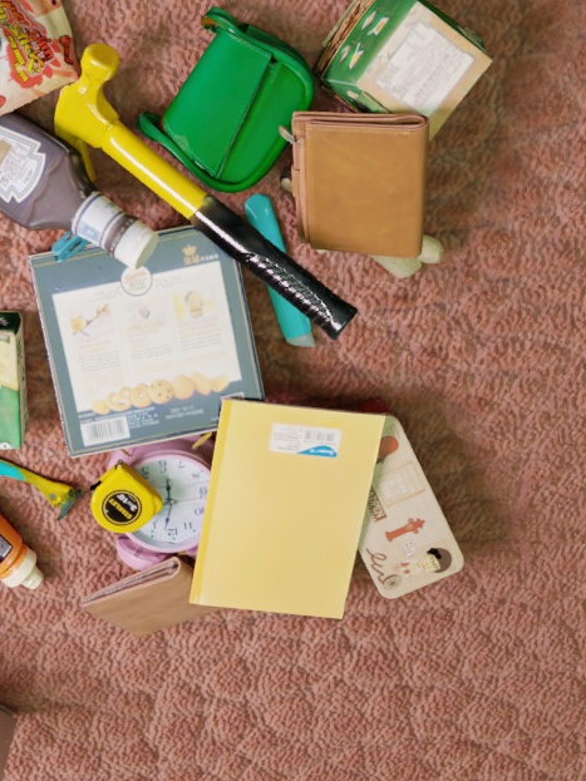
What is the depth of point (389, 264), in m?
0.96
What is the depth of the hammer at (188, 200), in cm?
93.5
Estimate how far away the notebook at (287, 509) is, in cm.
102.8
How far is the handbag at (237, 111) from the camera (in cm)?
95.9
